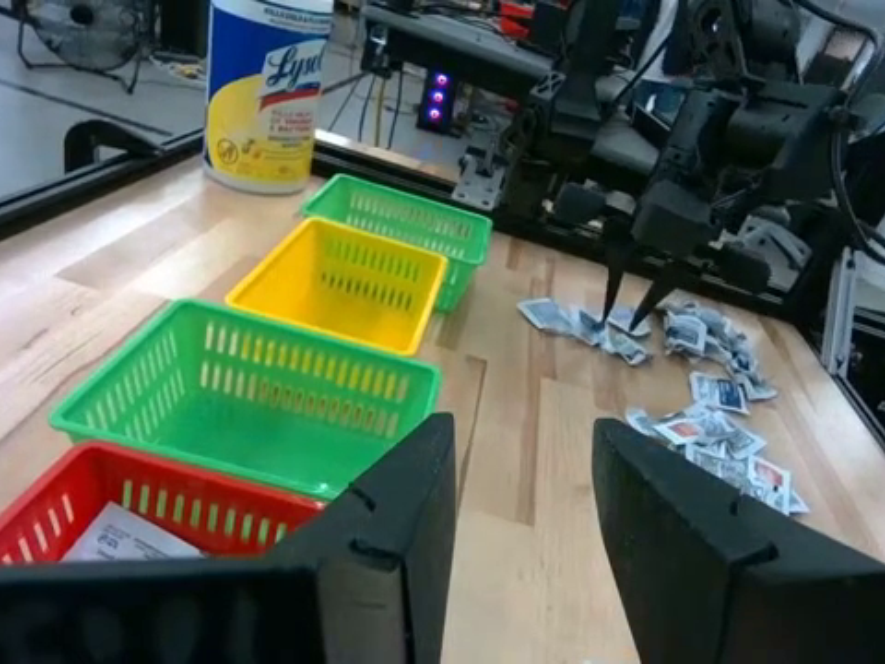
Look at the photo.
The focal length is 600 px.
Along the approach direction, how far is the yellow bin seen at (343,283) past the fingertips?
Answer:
371mm forward.
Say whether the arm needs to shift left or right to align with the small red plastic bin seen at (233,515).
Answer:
Left.
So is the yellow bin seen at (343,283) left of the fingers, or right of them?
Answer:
The yellow bin seen at (343,283)? left.
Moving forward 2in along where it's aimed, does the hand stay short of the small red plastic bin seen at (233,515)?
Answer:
Yes
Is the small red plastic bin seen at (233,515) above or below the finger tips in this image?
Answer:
The small red plastic bin seen at (233,515) appears below the finger tips in the image.
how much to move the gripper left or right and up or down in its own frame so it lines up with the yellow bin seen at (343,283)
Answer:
Shift 119mm left and 68mm down.
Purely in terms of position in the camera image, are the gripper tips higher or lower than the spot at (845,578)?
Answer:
The gripper tips are higher in the camera image.
